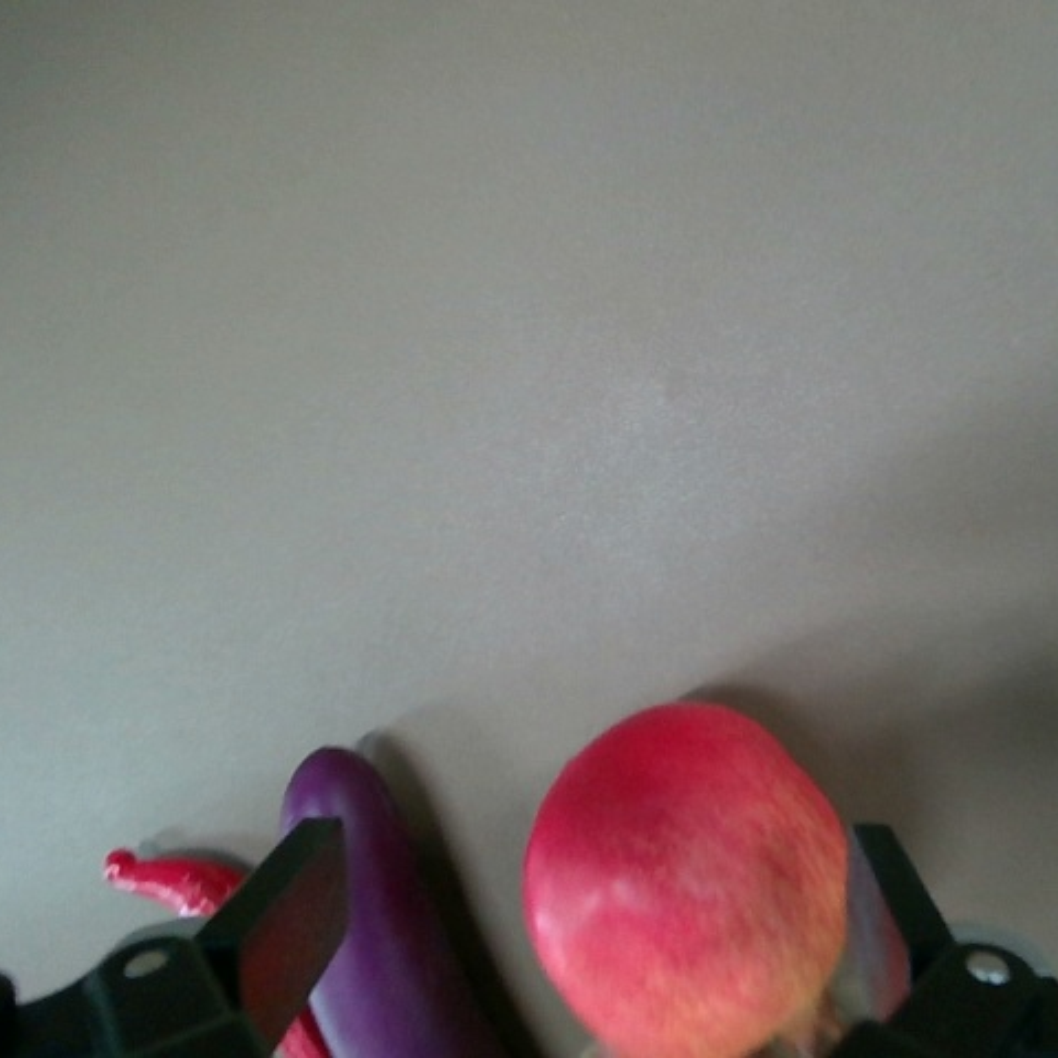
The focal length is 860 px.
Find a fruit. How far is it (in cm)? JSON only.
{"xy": [688, 884], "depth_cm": 16.4}
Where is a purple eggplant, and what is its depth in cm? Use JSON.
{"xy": [382, 929], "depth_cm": 23.2}
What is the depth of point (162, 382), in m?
0.277
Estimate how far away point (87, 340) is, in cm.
28.5
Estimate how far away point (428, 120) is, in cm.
24.0
